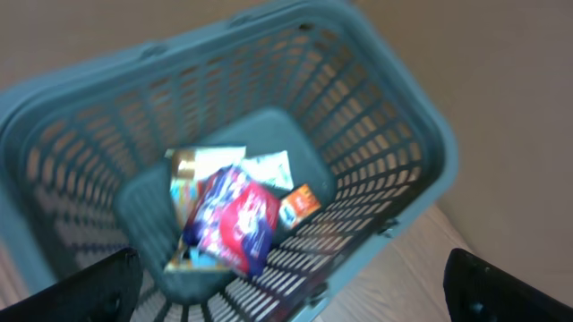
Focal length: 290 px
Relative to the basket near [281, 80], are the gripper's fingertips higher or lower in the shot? Lower.
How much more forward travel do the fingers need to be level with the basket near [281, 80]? About 44.8 centimeters.
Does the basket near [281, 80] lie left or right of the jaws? Left.
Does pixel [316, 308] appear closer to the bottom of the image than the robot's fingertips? Yes.
